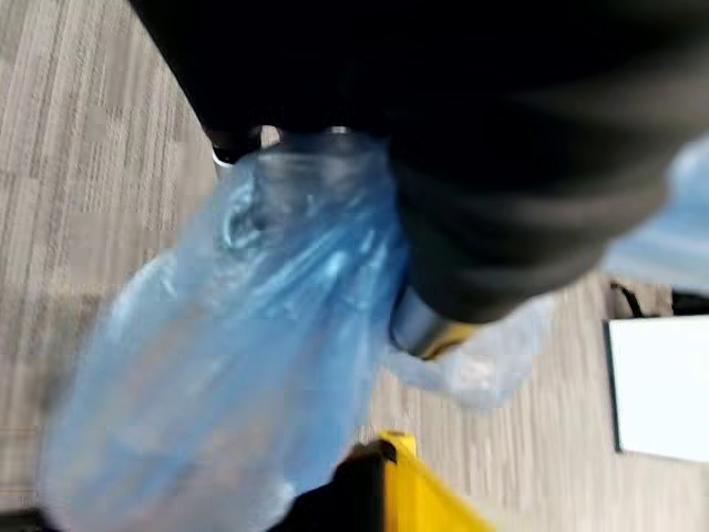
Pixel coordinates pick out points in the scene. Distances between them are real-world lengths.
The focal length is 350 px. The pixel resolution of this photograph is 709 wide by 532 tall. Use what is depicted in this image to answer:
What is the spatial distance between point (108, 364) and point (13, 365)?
497 mm

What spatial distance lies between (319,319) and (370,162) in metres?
0.043

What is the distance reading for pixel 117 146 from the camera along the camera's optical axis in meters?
0.527

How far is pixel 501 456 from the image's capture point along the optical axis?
1.074 metres

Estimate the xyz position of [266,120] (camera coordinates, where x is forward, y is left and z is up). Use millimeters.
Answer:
(84, 23, 40)

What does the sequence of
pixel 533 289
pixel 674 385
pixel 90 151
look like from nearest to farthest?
pixel 533 289, pixel 90 151, pixel 674 385

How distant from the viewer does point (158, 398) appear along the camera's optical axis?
0.097m

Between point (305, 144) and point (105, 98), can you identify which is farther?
point (105, 98)

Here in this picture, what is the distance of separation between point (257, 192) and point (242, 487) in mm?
87

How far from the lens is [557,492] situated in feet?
4.140

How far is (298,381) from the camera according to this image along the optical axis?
0.096 meters

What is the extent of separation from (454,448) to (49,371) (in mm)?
894

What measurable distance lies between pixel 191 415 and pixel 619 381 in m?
1.971

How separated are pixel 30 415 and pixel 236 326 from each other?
1.771ft

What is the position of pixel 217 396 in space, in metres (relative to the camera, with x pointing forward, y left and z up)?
(0.095, 0.039, -0.030)

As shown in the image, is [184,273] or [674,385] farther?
[674,385]

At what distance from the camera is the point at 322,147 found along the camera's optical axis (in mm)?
89

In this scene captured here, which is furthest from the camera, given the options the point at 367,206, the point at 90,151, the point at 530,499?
the point at 530,499

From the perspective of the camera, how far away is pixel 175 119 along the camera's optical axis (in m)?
0.583

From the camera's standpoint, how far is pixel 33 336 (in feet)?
1.461

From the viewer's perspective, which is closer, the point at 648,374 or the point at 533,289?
the point at 533,289

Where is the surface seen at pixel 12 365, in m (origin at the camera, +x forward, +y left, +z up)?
(0.430, 0.436, -0.099)

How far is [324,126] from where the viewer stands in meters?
0.083
